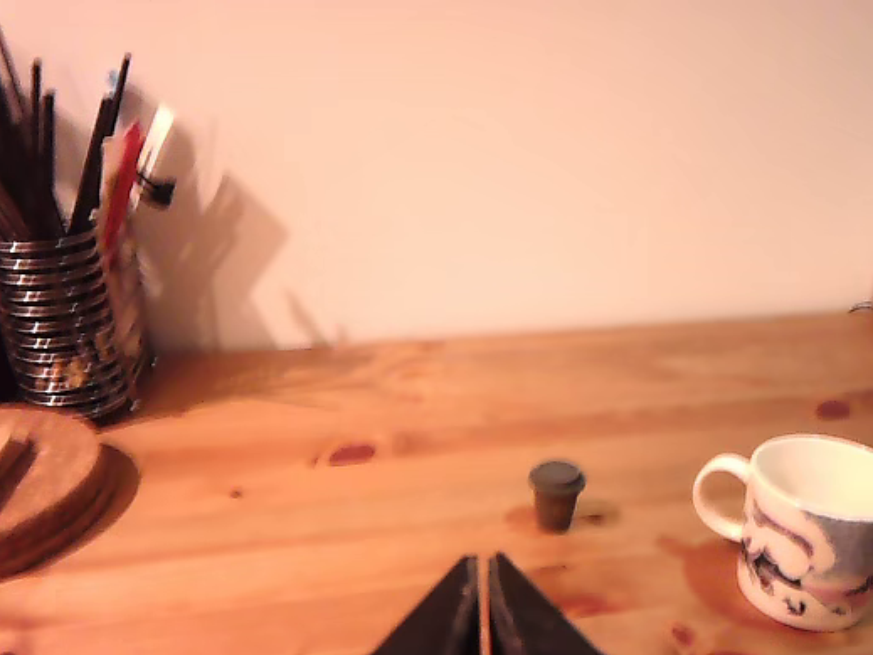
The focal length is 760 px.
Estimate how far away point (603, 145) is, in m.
0.715
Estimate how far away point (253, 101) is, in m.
0.642
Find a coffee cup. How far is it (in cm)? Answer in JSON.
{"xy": [809, 527], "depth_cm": 39.2}
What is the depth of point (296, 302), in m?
0.740
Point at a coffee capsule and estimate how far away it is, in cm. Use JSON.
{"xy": [555, 495], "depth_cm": 47.6}
